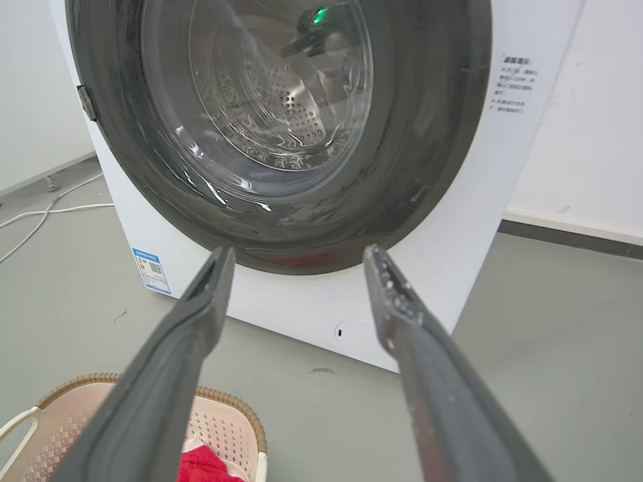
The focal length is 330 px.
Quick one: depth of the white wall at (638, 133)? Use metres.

roughly 0.80 m

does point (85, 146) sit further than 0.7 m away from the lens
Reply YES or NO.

YES

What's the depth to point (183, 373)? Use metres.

roughly 0.07 m

